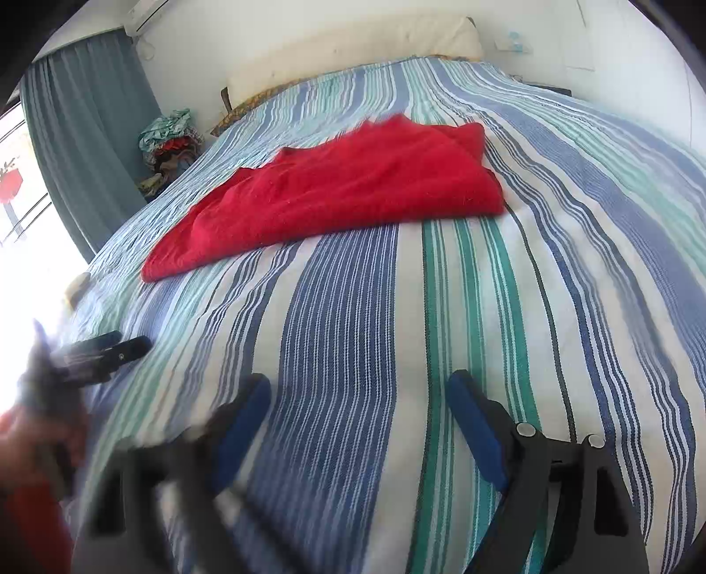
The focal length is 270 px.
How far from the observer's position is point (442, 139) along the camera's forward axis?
0.22 metres

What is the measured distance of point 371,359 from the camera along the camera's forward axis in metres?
0.11

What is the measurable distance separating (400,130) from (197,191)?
48.7cm

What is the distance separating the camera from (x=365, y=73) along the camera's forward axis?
1064 mm

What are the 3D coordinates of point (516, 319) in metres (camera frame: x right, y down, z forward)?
(0.065, 0.007, 0.097)

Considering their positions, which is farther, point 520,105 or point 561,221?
point 520,105

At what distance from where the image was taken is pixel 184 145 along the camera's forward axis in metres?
1.60

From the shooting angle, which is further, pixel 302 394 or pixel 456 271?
pixel 456 271

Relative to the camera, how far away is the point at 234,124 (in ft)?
4.29

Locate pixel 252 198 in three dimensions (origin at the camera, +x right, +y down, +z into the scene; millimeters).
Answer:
(-108, -108, 251)

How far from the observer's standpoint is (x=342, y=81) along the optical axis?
1092 millimetres

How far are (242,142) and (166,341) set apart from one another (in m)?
1.31

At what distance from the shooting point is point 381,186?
0.18 metres

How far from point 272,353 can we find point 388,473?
7.2 centimetres

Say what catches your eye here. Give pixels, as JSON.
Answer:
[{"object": "grey curtain", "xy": [88, 133]}]

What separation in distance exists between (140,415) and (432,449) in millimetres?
152

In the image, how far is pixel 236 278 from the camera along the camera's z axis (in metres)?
0.17

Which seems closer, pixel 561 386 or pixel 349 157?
pixel 561 386
